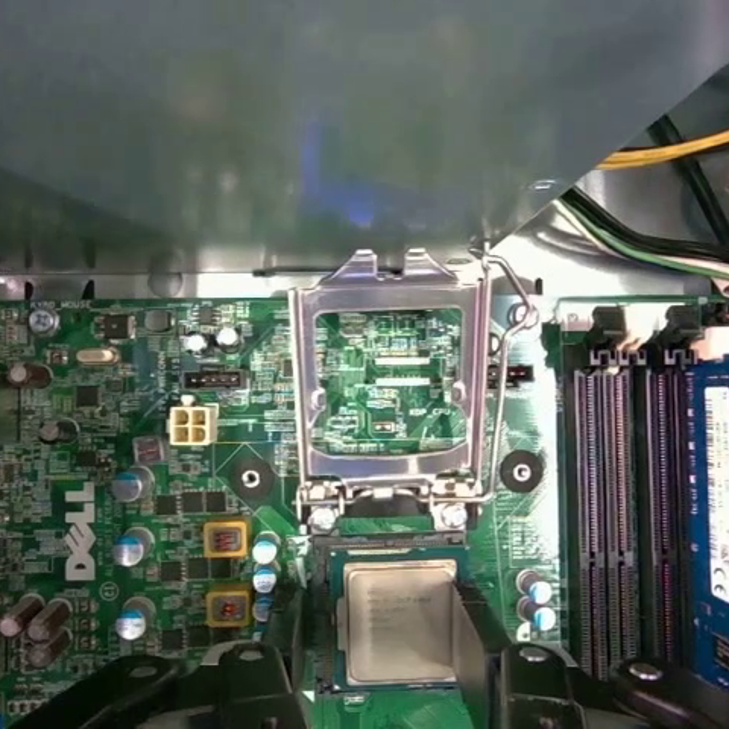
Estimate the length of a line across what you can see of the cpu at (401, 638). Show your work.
Real size ≈ 3.2 cm
Edges: (400, 564), (403, 682)
Apparent size = √((403 − 400)² + (682 − 564)²) = 118 px
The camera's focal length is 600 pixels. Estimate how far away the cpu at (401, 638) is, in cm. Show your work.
Depth = focal length × real size / apparent size = 600 × 3.2 / 118 = 16.3 cm
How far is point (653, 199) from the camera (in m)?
0.18
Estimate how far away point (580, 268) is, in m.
0.18
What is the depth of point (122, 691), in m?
0.10
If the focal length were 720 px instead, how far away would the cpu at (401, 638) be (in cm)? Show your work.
Depth = focal length × real size / apparent size = 720 × 3.2 / 118 = 19.5 cm
